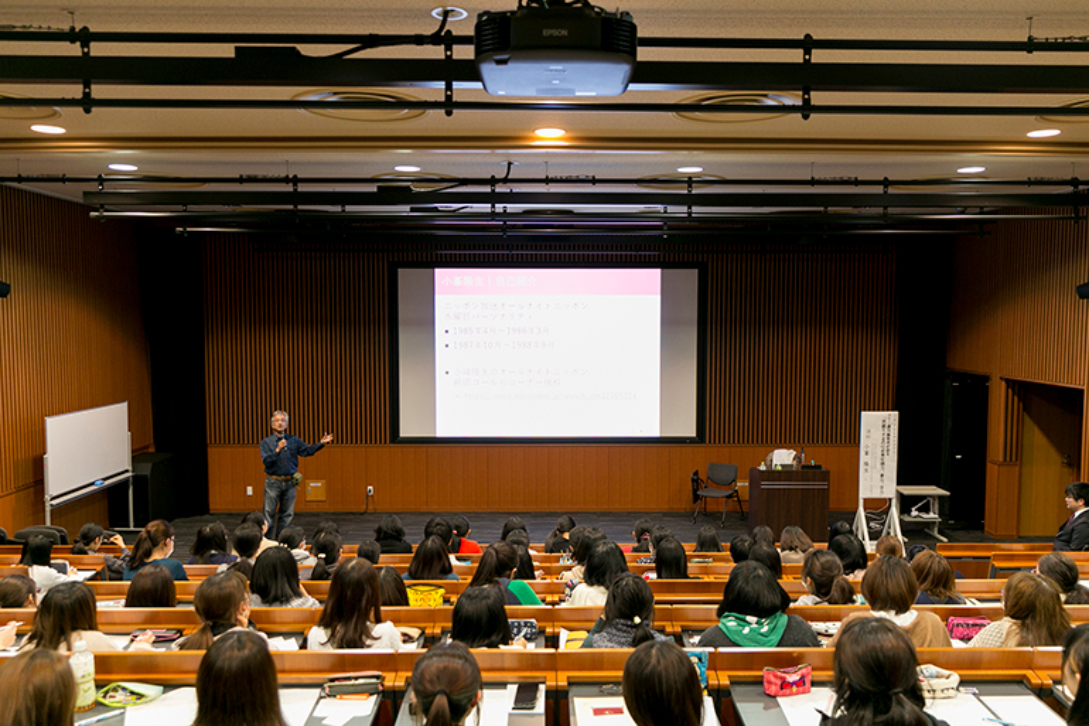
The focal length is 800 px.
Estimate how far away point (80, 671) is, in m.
3.215
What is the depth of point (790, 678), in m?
3.350
